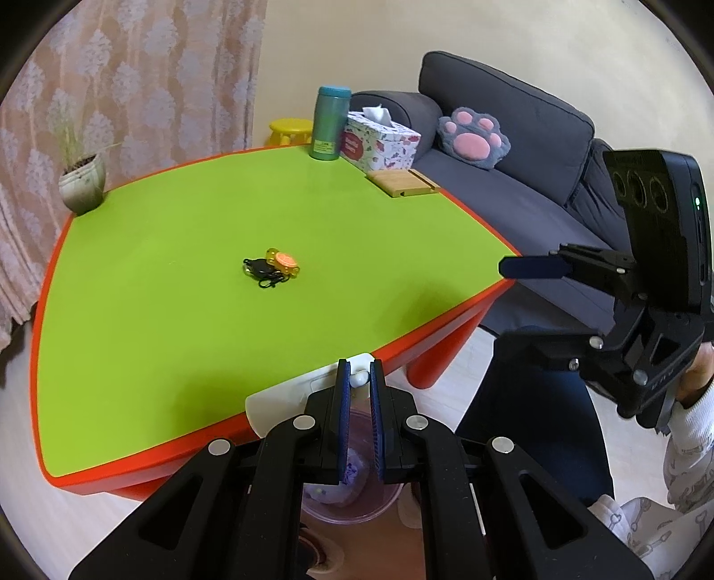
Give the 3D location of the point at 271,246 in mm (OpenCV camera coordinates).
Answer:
(-104, -66, 306)

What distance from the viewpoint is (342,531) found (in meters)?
0.453

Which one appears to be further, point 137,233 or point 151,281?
point 137,233

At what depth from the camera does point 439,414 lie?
2.283 ft

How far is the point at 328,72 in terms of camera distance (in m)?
1.174

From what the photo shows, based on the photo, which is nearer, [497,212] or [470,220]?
[470,220]

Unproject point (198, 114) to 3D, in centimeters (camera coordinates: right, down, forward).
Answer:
(-70.8, -81.9, 83.0)

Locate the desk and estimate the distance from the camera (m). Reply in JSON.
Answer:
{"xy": [178, 312], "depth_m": 0.222}

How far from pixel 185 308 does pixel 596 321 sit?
0.996m

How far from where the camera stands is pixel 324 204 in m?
0.388

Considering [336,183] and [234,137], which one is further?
[234,137]

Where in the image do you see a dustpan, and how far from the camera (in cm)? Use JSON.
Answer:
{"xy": [286, 395], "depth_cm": 10.3}

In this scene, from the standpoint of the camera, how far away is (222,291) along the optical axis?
0.820 feet

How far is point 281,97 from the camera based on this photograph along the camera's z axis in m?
1.240

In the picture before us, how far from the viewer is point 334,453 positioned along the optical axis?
0.070 meters

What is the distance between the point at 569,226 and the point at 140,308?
116.8cm

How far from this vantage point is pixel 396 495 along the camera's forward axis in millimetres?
371

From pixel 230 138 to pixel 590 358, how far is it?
1547 mm

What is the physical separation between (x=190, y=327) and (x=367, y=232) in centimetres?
24.8
